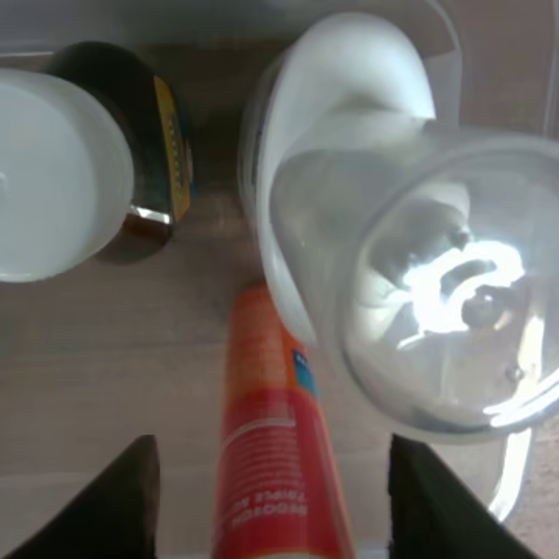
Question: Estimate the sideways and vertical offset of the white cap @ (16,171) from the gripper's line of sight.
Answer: Left by 33 millimetres and up by 56 millimetres

